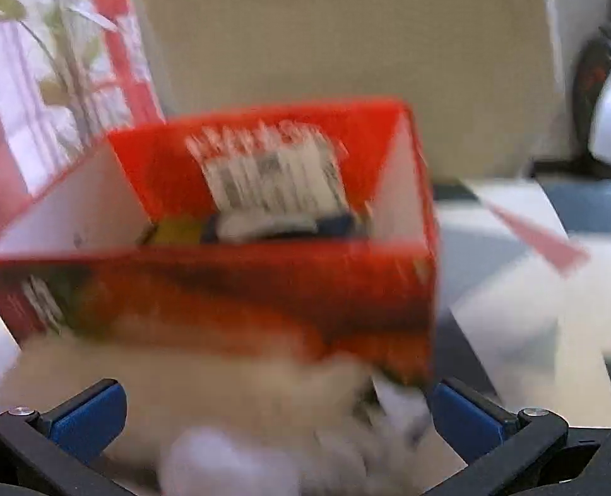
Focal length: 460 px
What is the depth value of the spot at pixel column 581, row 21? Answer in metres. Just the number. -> 1.365
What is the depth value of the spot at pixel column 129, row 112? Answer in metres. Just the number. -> 0.877
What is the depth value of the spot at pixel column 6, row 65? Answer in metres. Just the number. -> 0.582
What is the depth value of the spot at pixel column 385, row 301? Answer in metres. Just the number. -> 0.235
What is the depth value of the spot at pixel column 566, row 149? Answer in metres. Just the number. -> 1.566
